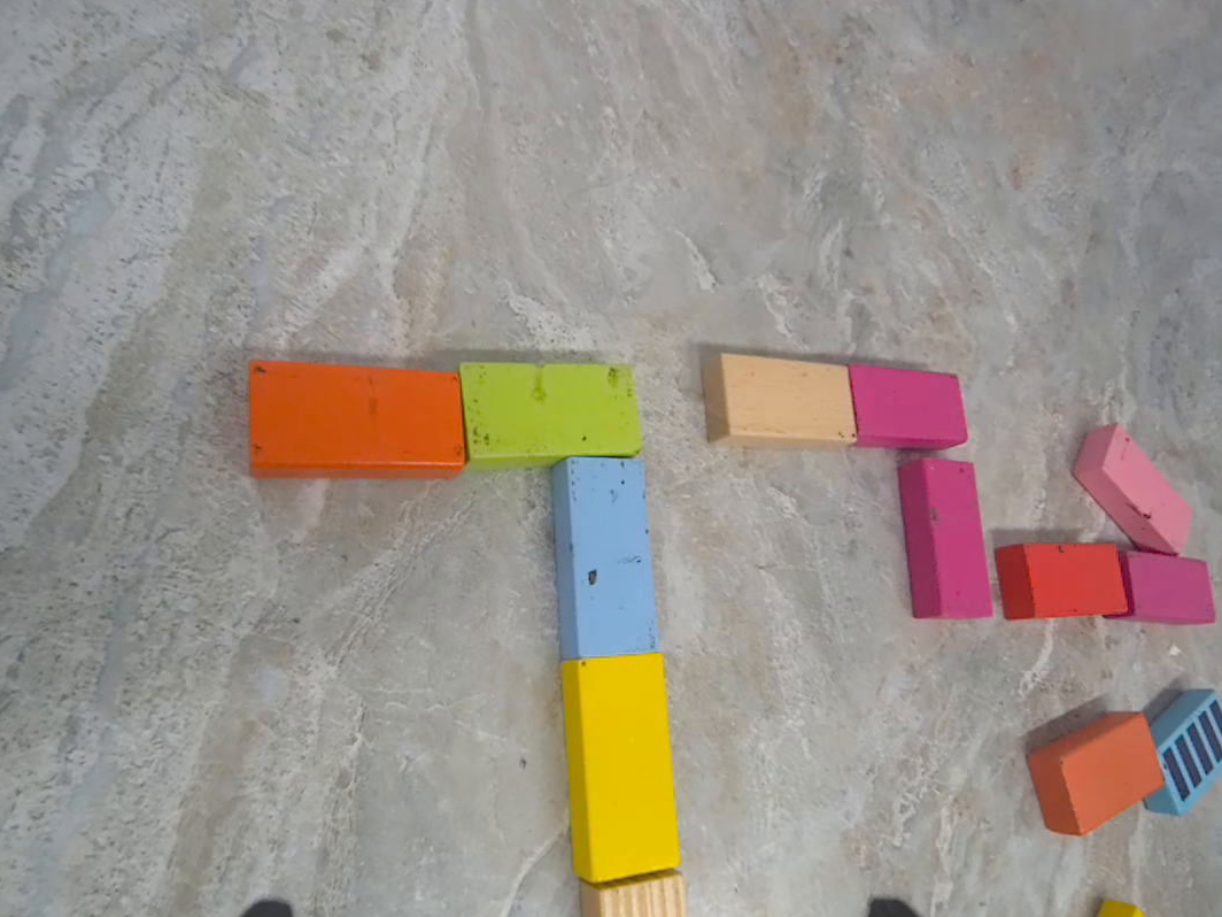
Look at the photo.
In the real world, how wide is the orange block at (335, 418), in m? 0.031
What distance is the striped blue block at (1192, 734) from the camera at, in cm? 34.3
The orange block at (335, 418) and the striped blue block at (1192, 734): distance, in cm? 38.3
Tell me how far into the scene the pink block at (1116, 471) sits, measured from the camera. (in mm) 356
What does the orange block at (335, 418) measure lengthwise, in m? 0.060
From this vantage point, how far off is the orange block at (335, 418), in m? 0.223
